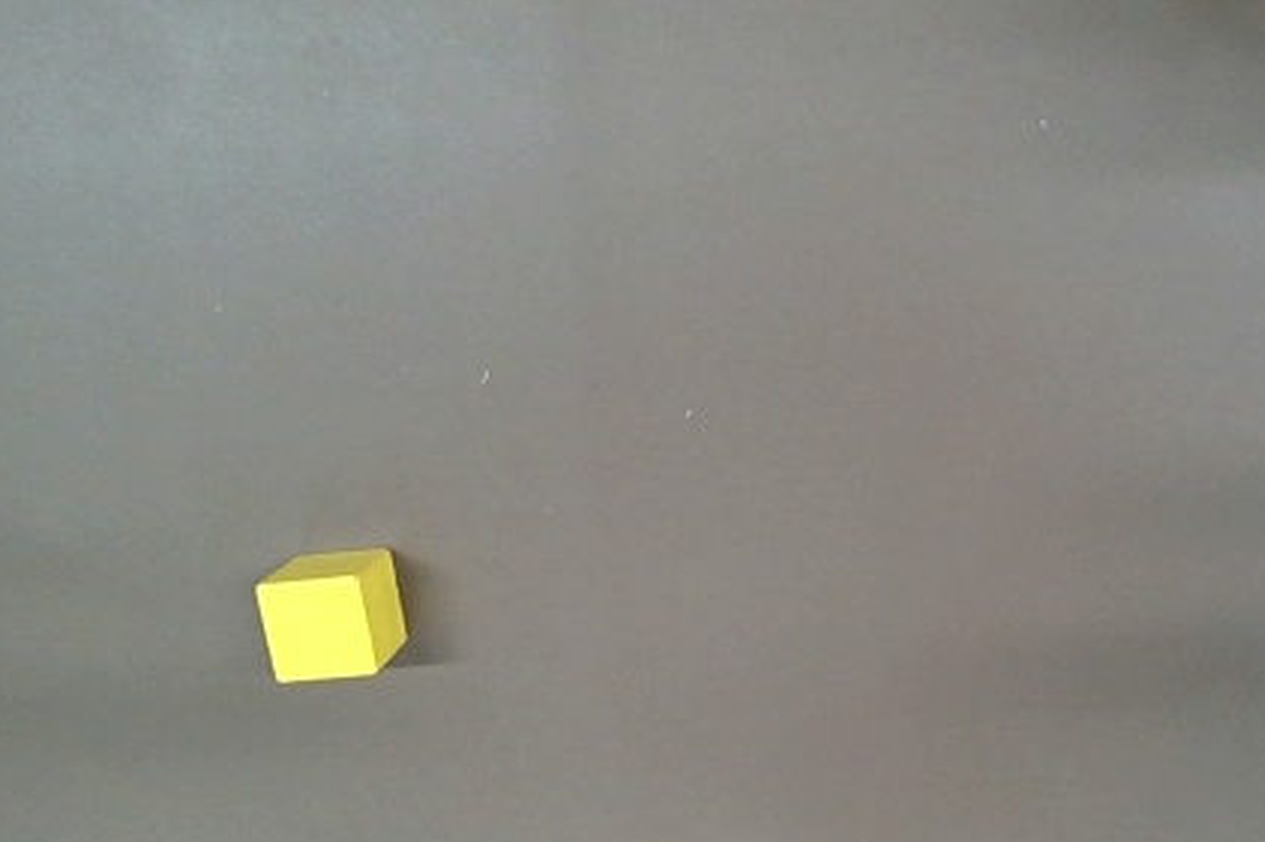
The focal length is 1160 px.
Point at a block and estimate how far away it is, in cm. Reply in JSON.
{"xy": [325, 621], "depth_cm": 54.0}
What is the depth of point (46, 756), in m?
0.615
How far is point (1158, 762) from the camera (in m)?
0.606
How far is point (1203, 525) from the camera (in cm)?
57.2
